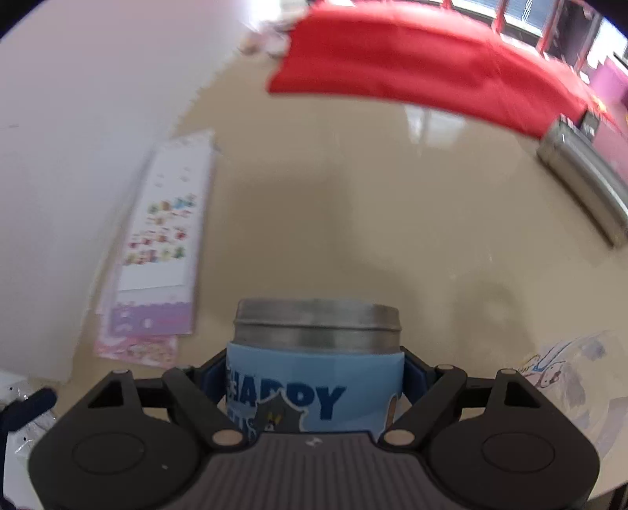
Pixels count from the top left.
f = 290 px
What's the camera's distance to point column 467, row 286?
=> Approximately 200 millimeters.
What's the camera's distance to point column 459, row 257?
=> Approximately 209 millimeters.
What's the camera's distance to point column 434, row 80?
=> Approximately 294 millimeters.
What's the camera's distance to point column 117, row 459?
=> Approximately 41 millimeters.
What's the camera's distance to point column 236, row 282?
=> Approximately 215 millimeters.
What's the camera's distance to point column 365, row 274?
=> Approximately 210 millimeters.
